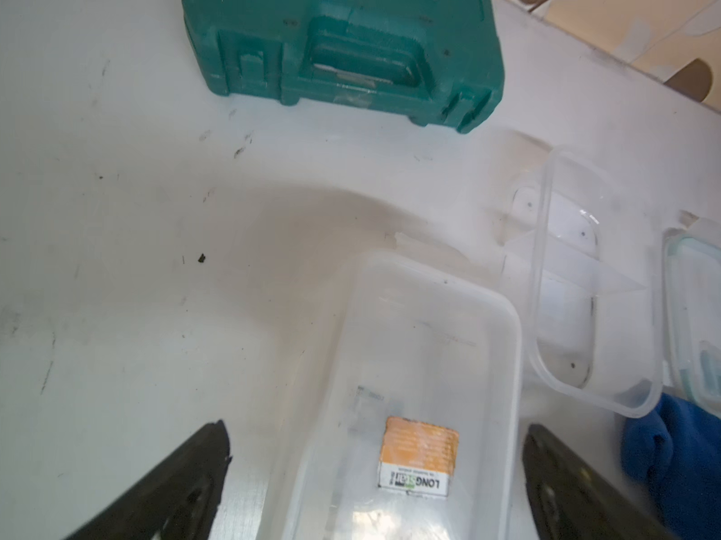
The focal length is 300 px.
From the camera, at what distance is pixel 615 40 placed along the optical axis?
411 mm

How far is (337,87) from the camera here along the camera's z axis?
0.727 feet

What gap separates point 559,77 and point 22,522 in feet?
1.876

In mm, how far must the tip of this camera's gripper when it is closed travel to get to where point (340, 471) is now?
135

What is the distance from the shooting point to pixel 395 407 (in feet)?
0.731

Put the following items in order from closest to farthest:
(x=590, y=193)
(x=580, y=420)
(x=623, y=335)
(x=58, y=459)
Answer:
1. (x=58, y=459)
2. (x=580, y=420)
3. (x=623, y=335)
4. (x=590, y=193)

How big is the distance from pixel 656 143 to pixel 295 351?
0.531 metres

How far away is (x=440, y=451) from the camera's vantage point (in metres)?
0.147

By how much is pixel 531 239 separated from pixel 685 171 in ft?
1.063

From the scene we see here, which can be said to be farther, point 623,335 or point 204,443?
point 623,335

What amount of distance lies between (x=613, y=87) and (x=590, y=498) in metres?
0.518

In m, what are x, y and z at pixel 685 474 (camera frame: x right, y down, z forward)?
(0.288, 0.170, 0.251)

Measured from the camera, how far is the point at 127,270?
19.4 centimetres

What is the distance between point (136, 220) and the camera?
201 millimetres

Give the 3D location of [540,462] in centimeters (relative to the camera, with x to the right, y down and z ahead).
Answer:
(5.0, 5.0, 8.1)

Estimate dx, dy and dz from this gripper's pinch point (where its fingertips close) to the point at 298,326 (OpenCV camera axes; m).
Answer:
(-0.048, -0.013, 0.120)

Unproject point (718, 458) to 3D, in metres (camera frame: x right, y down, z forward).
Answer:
(0.326, 0.160, 0.256)

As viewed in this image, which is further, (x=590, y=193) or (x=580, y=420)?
(x=590, y=193)

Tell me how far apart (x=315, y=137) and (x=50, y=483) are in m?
0.255

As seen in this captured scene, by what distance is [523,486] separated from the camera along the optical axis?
0.241 m

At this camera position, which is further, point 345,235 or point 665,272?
point 665,272

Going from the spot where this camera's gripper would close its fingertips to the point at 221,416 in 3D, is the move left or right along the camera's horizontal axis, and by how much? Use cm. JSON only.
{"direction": "left", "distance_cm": 9.1}

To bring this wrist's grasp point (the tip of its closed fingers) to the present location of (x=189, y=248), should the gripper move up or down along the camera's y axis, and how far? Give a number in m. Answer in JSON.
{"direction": "up", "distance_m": 0.064}

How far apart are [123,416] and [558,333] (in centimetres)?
34.2

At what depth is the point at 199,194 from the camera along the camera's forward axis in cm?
21.4

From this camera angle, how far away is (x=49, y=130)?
0.198 metres

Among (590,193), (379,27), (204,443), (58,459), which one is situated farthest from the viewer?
(590,193)
